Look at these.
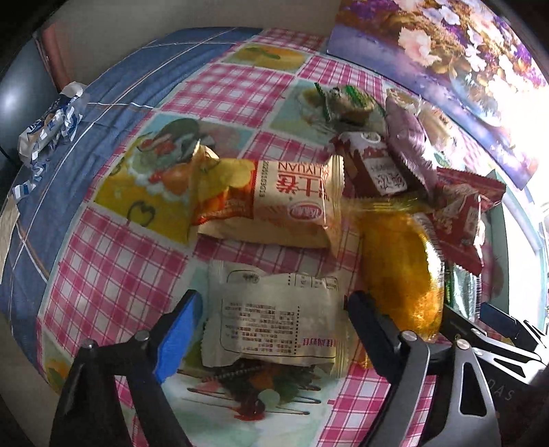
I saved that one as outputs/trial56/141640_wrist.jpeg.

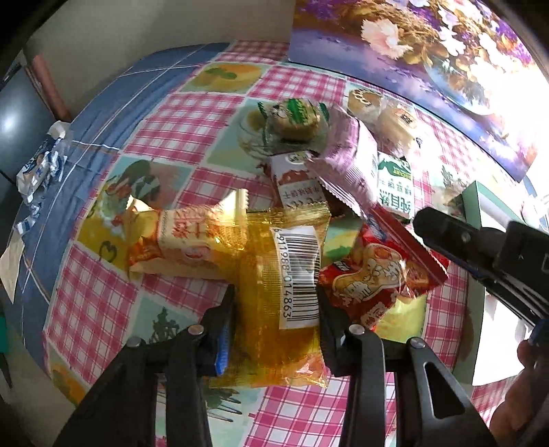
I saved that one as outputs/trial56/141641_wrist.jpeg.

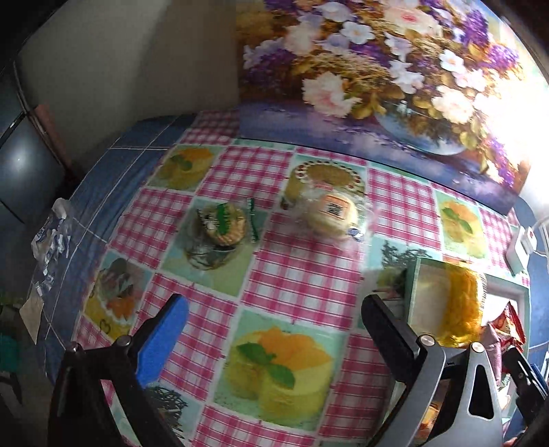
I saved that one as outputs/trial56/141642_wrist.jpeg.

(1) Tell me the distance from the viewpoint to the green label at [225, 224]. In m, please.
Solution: 0.246
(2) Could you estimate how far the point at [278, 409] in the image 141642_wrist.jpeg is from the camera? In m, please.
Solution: 0.161
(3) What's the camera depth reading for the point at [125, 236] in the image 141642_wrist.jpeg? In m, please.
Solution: 0.278
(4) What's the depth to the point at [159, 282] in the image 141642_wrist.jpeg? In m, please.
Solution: 0.238
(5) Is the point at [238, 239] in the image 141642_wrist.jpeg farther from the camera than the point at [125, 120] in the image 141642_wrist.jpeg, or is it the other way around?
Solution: point at [125, 120] in the image 141642_wrist.jpeg
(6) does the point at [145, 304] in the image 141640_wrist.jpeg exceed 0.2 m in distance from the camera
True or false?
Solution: false
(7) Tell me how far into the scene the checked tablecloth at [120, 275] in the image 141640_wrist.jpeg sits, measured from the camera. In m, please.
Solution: 0.121
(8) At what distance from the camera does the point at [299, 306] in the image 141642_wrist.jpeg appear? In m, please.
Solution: 0.215
